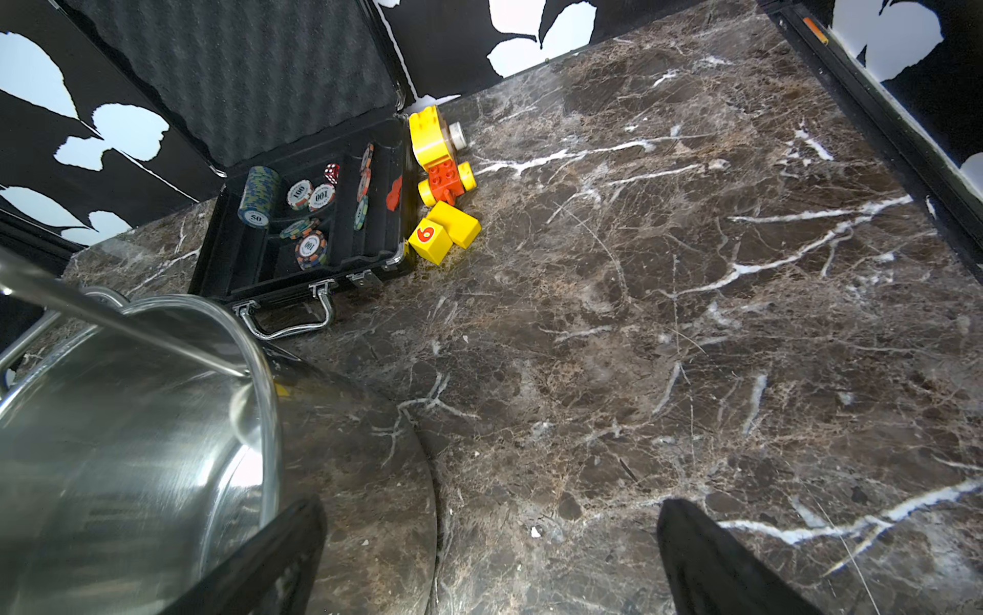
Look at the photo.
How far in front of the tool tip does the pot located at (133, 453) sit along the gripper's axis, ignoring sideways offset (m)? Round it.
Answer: ~0.13 metres
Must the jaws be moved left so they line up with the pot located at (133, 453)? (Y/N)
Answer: Y
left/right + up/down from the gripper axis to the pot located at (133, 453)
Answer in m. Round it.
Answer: 0.27 metres to the left and 0.12 metres down
